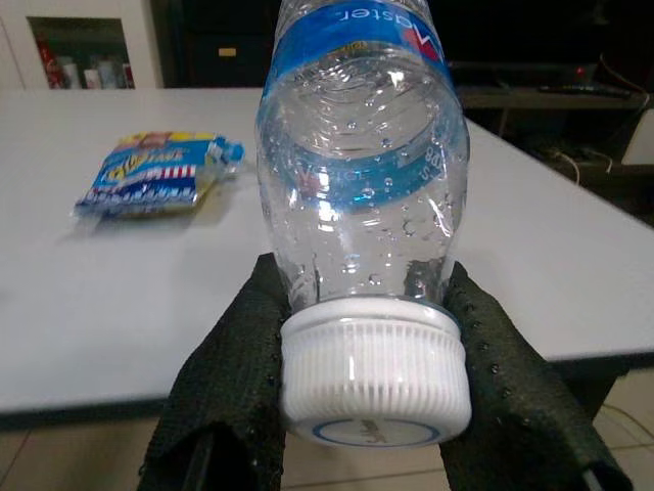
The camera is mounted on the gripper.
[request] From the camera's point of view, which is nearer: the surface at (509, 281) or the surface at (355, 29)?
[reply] surface at (355, 29)
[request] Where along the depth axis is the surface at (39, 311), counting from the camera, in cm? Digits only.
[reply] 22.0
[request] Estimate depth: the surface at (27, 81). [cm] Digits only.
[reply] 118.1
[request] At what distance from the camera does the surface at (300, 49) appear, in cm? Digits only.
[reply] 9.4
